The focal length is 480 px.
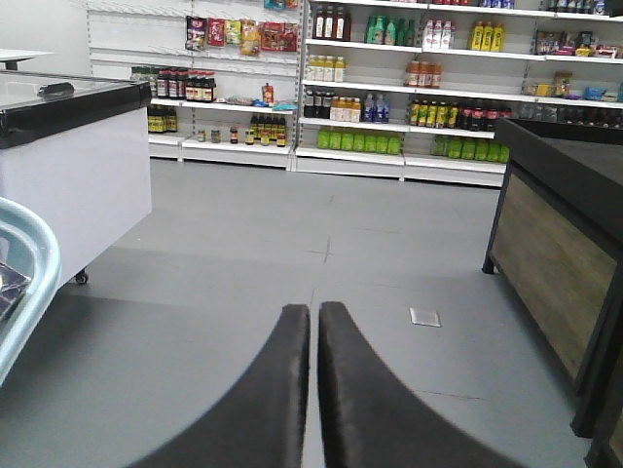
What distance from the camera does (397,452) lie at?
0.061 m

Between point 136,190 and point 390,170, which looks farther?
point 390,170

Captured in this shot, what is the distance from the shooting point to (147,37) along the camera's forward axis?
4065mm

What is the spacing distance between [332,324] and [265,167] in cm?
394.6

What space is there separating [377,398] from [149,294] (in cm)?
204.2

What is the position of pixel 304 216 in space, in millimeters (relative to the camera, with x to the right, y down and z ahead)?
(-39, -9, 2973)

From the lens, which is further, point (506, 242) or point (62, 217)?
point (506, 242)

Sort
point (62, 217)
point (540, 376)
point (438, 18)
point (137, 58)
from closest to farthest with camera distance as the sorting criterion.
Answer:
point (62, 217) → point (540, 376) → point (438, 18) → point (137, 58)

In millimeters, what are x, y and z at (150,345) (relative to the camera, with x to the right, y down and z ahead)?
(-549, 437, 1669)

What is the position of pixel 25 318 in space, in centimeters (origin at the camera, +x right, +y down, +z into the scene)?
(-16.4, 5.8, 28.1)

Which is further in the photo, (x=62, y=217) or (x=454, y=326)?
(x=454, y=326)

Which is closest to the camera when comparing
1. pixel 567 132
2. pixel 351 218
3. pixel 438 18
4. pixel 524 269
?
pixel 524 269

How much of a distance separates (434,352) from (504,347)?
0.281 metres

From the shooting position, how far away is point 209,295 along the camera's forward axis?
6.593 ft

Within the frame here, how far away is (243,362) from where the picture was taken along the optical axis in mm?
1620

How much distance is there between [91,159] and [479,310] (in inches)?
62.92

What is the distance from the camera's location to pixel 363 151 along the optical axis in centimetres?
404.9

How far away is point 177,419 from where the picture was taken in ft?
4.490

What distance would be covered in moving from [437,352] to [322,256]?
852 mm

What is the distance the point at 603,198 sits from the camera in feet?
4.117

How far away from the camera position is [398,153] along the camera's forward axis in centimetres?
405.0

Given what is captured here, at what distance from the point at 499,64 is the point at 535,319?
273.9 cm

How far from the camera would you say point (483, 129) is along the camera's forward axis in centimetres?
387.2
